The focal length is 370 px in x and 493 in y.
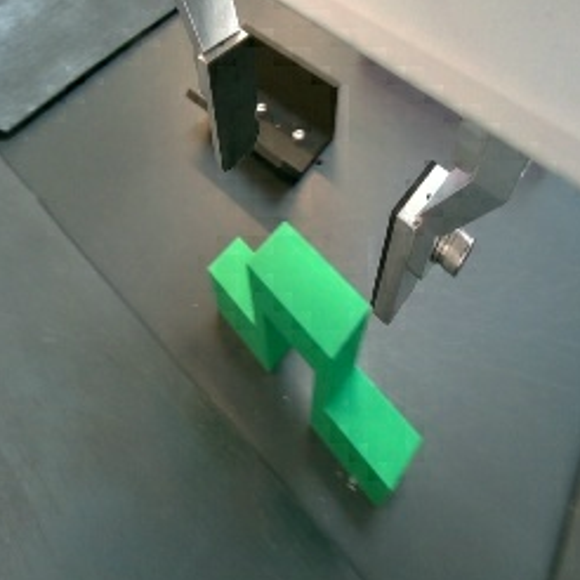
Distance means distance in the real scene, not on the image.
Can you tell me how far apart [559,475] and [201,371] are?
0.256 metres

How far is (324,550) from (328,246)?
0.182 metres

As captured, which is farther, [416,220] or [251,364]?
[251,364]

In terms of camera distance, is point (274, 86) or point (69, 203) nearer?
point (69, 203)

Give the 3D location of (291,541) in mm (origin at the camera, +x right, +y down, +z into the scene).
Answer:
(1, 107, 208)

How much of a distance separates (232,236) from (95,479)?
191mm

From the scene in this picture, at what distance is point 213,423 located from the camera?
0.809 ft

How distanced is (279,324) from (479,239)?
0.218 meters

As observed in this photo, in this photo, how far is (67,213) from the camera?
345 mm

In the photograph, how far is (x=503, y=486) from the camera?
0.802ft

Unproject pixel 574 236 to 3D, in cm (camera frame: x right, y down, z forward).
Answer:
(25.2, -3.5, 32.7)

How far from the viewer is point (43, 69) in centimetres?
40.1

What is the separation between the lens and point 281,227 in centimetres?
20.6

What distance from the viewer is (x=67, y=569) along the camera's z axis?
0.148 meters

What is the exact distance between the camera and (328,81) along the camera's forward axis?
341mm

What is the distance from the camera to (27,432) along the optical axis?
17.8 centimetres

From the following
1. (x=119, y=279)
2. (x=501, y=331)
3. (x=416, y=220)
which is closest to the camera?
(x=416, y=220)

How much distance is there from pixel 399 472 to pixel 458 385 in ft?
0.313

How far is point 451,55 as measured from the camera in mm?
64

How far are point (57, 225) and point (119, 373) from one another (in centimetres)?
15.5

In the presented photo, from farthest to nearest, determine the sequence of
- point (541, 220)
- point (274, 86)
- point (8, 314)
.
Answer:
1. point (274, 86)
2. point (541, 220)
3. point (8, 314)

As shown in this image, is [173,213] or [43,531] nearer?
[43,531]

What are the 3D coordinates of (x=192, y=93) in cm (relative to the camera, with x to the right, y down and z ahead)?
(-9.6, -14.4, 35.7)
